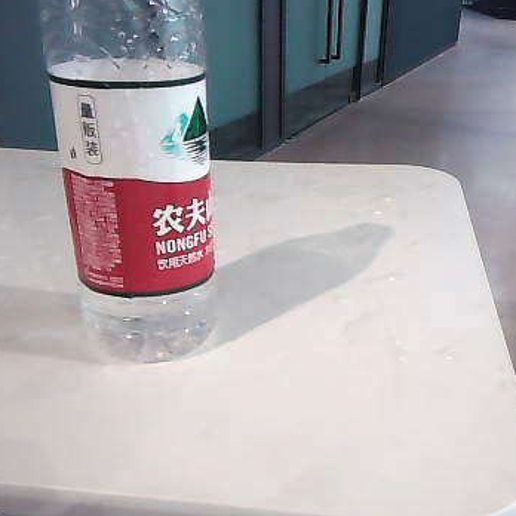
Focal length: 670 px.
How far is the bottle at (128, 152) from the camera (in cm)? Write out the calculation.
Physical span ≈ 6.0 cm
Edge pixels: (61, 157), (208, 148)
Apparent span = √((208 - 61)² + (157 - 148)²) = 147 px
Depth = focal length · physical span / apparent span = 670 · 6.0 / 147 = 27.3 cm
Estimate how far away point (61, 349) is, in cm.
32.7
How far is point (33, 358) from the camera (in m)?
0.32
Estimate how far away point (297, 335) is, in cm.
34.4
